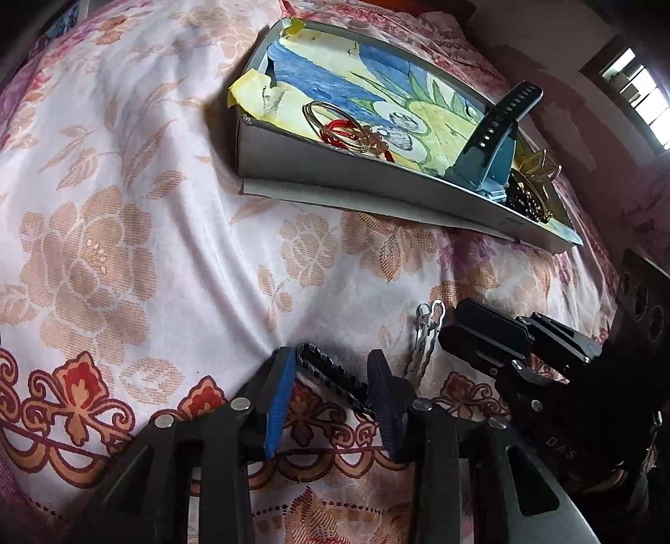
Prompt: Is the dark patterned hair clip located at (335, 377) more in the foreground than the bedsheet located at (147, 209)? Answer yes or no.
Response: No.

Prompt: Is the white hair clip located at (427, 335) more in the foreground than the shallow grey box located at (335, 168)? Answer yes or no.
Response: No.

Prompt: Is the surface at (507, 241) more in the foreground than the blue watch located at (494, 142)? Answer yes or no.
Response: No.

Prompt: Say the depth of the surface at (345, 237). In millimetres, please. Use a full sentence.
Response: The camera is separated from the surface at (345, 237) by 129 mm.

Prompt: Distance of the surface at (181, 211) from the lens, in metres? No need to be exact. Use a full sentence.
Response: The surface at (181, 211) appears at a camera distance of 0.08 m.

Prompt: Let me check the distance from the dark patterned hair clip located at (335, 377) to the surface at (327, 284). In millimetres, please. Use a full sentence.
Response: The direct distance between the dark patterned hair clip located at (335, 377) and the surface at (327, 284) works out to 43 mm.

